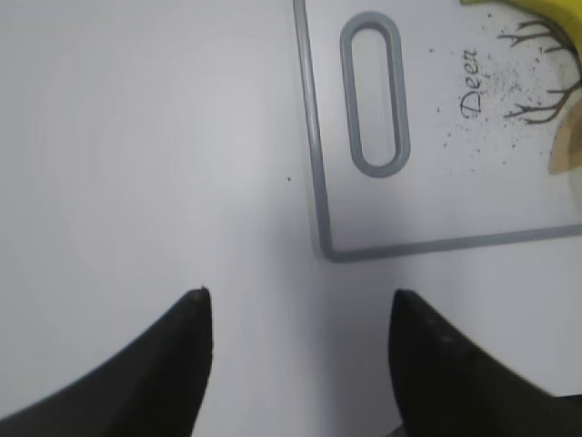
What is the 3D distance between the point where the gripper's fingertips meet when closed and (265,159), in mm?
205

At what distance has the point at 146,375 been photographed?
3.06 inches

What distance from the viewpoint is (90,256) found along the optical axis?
0.322m

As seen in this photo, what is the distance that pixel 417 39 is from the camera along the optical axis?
0.979ft

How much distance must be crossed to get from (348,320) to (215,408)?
0.119 m

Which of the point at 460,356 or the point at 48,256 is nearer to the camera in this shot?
the point at 460,356

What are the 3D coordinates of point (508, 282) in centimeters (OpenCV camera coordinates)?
(15.3, 5.6, 32.1)

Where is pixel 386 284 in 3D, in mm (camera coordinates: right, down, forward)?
(67, 58, 323)

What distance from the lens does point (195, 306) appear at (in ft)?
0.345

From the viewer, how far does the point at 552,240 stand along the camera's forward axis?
31.8 centimetres

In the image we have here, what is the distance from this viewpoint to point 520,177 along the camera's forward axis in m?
0.307

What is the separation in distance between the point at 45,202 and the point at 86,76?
93 mm

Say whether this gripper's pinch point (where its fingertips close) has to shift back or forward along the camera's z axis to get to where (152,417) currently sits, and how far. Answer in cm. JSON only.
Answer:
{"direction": "back", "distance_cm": 4.4}

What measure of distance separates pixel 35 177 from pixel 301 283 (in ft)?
0.661

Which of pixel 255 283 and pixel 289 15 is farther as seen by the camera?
pixel 255 283

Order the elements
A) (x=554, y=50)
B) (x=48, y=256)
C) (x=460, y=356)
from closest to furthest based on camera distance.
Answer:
(x=460, y=356) < (x=554, y=50) < (x=48, y=256)

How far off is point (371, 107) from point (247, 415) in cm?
24.1

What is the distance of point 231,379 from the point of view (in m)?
0.331

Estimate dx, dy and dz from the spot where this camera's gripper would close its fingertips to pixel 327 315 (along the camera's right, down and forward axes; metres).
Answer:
(0.023, 0.048, 0.205)

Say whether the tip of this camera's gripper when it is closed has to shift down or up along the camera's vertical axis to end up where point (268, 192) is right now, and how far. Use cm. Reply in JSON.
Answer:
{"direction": "up", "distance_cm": 4.1}

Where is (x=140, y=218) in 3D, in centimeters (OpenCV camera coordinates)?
(-10.9, 1.0, 31.9)

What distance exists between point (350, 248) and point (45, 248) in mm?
217

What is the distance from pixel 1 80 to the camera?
1.014 ft

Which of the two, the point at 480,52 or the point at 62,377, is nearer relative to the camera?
the point at 480,52

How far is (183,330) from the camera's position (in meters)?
0.094

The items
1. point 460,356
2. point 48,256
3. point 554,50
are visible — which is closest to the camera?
point 460,356

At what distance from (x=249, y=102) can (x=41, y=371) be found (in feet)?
0.818
